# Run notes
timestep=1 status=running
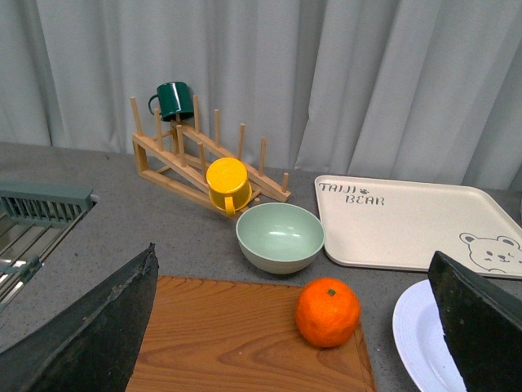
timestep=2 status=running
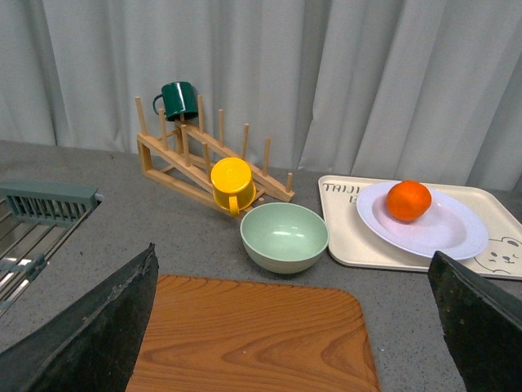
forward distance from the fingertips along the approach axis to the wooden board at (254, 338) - 179 mm
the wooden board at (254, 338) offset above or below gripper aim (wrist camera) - 270 mm down
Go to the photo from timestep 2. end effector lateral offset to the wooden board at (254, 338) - 17 mm to the left
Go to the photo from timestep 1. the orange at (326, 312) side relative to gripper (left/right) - right
